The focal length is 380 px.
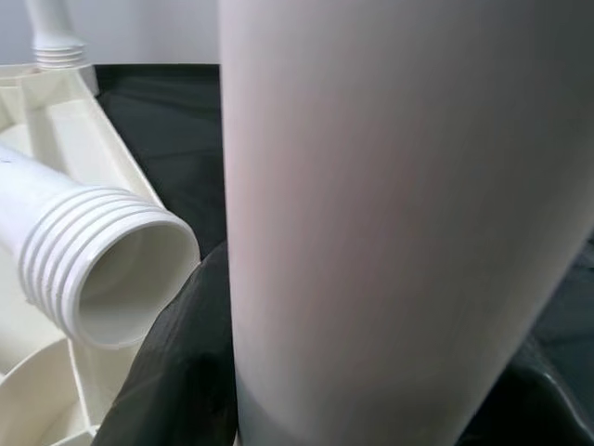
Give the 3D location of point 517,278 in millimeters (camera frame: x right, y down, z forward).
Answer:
(30, 8, 49)

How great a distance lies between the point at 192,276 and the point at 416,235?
0.044 m

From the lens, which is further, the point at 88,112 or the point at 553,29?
the point at 88,112

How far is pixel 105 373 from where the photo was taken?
133 mm

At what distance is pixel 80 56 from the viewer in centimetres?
46.7

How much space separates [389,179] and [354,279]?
0.015 meters

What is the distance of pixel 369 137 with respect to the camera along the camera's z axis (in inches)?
1.72

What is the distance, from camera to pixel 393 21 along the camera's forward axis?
0.039 m

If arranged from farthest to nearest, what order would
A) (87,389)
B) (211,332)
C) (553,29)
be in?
(87,389) > (211,332) > (553,29)

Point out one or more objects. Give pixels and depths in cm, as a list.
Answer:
- upright leg (390, 187): 4.6 cm

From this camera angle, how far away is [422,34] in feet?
0.126

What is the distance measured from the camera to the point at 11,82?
411 millimetres

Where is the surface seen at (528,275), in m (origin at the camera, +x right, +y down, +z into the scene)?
(0.031, 0.007, 0.049)

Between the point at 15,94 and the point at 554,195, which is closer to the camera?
the point at 554,195

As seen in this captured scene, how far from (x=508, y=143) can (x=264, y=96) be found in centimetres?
2.9

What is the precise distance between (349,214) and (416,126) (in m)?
0.013

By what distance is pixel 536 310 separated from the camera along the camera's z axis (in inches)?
2.19

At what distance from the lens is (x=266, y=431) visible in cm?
5.9
